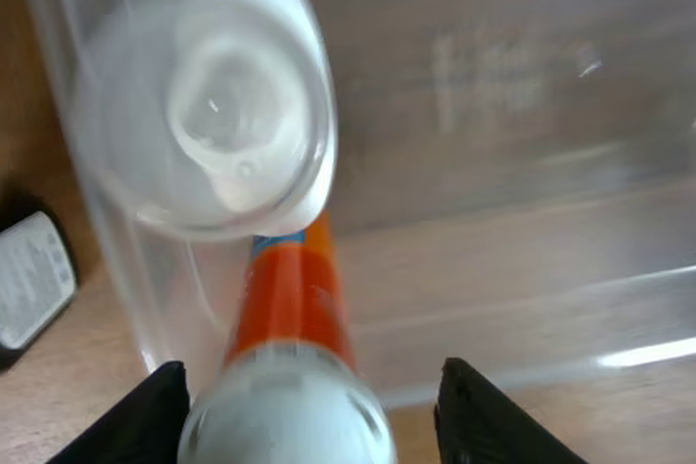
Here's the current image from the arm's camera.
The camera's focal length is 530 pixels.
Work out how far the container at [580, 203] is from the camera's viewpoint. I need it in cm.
22.1 cm

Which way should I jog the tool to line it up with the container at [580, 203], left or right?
right

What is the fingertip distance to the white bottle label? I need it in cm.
13.0 cm

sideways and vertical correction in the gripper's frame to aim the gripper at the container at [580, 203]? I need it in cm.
right 11.1 cm, then down 2.5 cm

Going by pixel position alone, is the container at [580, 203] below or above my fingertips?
above

